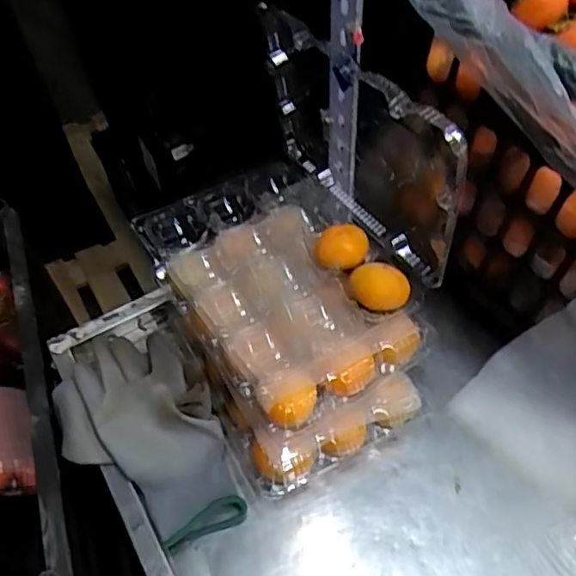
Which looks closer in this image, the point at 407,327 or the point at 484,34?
the point at 484,34

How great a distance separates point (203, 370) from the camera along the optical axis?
551 mm

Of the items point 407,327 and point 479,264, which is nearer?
point 407,327

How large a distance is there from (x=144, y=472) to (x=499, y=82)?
1.340ft

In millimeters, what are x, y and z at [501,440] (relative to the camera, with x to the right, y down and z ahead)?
(192, 137, 551)

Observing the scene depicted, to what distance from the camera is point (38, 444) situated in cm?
51.6

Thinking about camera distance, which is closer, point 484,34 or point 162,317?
point 484,34

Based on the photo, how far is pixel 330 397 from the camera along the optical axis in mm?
488

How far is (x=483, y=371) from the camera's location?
57.5 cm

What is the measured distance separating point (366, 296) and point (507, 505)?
215 millimetres

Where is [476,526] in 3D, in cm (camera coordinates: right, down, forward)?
(15.6, 19.7, 50.6)

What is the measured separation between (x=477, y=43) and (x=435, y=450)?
1.112 feet

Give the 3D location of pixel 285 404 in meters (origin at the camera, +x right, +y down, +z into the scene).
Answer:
(-0.002, 0.090, 0.476)

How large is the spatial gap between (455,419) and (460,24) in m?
0.338

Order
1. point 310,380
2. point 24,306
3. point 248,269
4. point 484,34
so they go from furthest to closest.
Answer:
point 24,306 → point 248,269 → point 310,380 → point 484,34

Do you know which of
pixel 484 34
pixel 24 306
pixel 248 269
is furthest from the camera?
pixel 24 306

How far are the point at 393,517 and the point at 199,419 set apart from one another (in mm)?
182

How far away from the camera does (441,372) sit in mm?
598

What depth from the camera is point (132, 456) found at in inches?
20.47

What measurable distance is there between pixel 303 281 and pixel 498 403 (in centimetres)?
21.2

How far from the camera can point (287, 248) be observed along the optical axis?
56.3cm

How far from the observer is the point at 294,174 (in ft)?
2.067

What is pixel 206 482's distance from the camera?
1.695 feet
